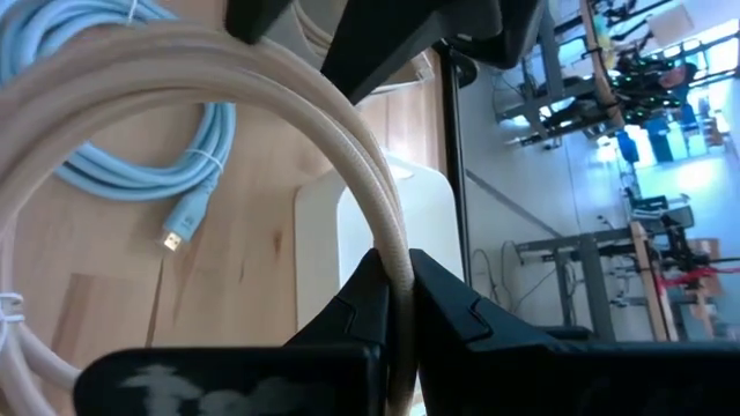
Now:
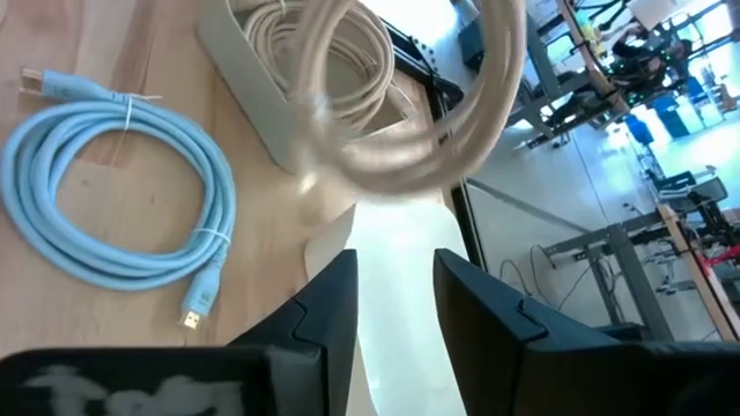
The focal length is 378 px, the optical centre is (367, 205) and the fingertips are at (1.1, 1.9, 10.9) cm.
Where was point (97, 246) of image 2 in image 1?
[85, 145]
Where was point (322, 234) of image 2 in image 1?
[316, 183]
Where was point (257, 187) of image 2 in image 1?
[257, 121]
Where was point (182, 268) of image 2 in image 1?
[169, 186]
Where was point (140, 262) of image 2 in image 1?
[127, 171]
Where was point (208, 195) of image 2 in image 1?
[207, 117]
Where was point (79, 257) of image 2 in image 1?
[65, 154]
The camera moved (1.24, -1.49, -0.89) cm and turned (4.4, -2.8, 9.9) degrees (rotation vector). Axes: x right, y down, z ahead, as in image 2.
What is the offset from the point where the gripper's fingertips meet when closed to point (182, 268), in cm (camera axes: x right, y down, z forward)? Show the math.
Match in image 1: (169, 186)
Lens distortion: small
Corrected for the turn = (169, 186) rotated by (-4.4, 2.8, -9.9) degrees = (194, 247)
Parallax in y = 247 - 268 = -21 px
Pixels from centre = 247 - 205 = 42 px
Depth = (focal length * move down - pixels from centre * move ahead) / parallax = (378 * (-1.49) - 42 * (-0.89)) / (-21) = (-563.22 - (-37.38)) / (-21) = -525.84 / (-21) = 25.0 cm
Right of the camera: about -12.4 cm
Down from the camera: about 4.2 cm
From the fingertips = (right, down, depth) - fingertips = (-12.4, 4.2, 25.0) - (1.1, 1.9, 10.9) = (-13.5, 2.3, 14.1) cm
Is that point where the fingertips would close? no
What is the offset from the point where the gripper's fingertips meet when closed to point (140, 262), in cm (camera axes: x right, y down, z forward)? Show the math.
Match in image 1: (127, 171)
Lens distortion: small
Corrected for the turn = (127, 171) rotated by (-4.4, 2.8, -9.9) degrees = (152, 239)
Parallax in y = 239 - 262 = -23 px
Pixels from centre = 239 - 205 = 34 px
Depth = (focal length * move down - pixels from centre * move ahead) / parallax = (378 * (-1.49) - 34 * (-0.89)) / (-23) = (-563.22 - (-30.26)) / (-23) = -532.96 / (-23) = 23.2 cm
Right of the camera: about -14.1 cm
Down from the camera: about 3.5 cm
From the fingertips = (right, down, depth) - fingertips = (-14.1, 3.5, 23.2) - (1.1, 1.9, 10.9) = (-15.2, 1.6, 12.3) cm
Is that point where the fingertips would close? no
